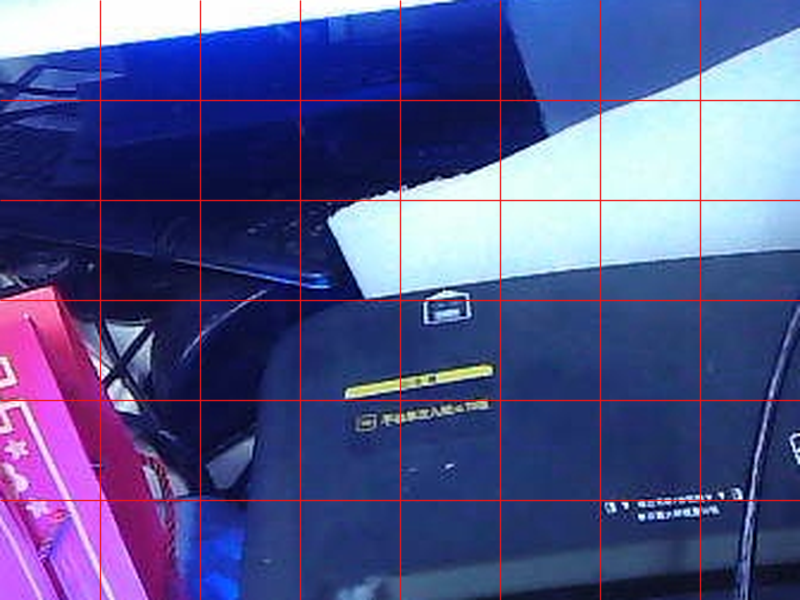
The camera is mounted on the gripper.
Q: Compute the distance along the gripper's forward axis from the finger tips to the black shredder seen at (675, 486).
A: 24 cm
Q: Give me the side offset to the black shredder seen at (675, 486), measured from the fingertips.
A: right by 9 cm
